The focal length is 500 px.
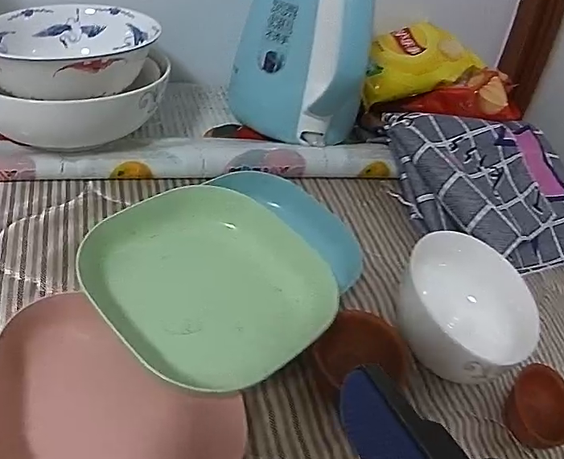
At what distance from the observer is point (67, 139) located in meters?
0.379

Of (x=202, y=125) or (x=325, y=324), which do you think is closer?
(x=325, y=324)

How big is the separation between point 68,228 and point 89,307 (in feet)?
0.325

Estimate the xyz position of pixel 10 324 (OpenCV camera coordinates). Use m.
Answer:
(-0.159, 0.059, 0.260)

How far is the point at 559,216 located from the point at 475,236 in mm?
188

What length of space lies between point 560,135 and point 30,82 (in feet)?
2.459

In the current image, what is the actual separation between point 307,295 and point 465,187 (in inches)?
8.81

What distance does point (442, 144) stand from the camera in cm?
49.8

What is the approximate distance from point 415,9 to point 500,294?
435 millimetres

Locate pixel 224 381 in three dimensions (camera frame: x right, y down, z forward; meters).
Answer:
(-0.028, 0.081, 0.257)

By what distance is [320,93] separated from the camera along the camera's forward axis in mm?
459

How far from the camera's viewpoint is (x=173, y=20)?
53.1 centimetres

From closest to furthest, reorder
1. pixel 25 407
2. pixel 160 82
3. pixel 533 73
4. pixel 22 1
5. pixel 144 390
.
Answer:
pixel 25 407 → pixel 144 390 → pixel 160 82 → pixel 22 1 → pixel 533 73

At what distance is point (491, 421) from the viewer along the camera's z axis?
33.9cm

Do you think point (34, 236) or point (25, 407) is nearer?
point (25, 407)

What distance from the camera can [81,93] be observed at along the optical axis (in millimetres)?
373

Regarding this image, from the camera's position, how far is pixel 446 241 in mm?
387

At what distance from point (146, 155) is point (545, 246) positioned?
444 mm

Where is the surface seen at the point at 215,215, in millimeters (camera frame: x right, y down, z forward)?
(-47, -10, 343)

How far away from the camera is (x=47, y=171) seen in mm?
382

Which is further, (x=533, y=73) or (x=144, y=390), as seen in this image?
(x=533, y=73)

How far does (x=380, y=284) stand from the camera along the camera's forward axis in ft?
1.350

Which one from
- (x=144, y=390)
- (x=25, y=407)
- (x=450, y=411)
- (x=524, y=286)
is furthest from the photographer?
(x=524, y=286)
